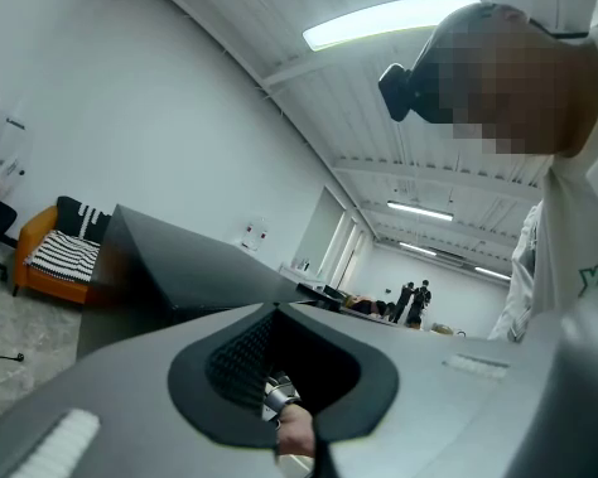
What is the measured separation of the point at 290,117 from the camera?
7.027 feet

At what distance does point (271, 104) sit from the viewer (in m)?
2.018

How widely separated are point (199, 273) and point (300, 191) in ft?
9.037

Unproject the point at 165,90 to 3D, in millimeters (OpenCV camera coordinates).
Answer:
(-1193, -1327, 1150)

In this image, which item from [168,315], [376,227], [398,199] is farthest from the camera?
[376,227]

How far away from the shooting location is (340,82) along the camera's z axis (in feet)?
5.122

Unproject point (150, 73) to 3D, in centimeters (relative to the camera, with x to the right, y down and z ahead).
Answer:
(-128.7, -142.6, 98.7)

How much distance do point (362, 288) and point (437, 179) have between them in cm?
328.3

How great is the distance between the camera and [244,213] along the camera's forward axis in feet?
7.322

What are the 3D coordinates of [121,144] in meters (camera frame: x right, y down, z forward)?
(-1.479, -0.752, 1.068)

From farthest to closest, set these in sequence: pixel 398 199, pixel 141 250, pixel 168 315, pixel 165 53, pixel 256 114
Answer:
pixel 398 199
pixel 256 114
pixel 165 53
pixel 141 250
pixel 168 315

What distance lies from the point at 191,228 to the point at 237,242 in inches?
24.61

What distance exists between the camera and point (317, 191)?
315.9 cm

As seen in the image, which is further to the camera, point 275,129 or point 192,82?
point 275,129

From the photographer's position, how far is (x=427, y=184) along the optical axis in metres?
2.624

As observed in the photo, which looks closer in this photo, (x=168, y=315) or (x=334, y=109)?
(x=168, y=315)

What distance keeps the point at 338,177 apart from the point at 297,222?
1.169m

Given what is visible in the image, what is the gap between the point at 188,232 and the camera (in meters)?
0.423

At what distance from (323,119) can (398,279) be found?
4.057 meters

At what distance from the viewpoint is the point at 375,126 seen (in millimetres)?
2020

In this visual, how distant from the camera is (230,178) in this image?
1947mm

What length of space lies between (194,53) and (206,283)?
2276 mm
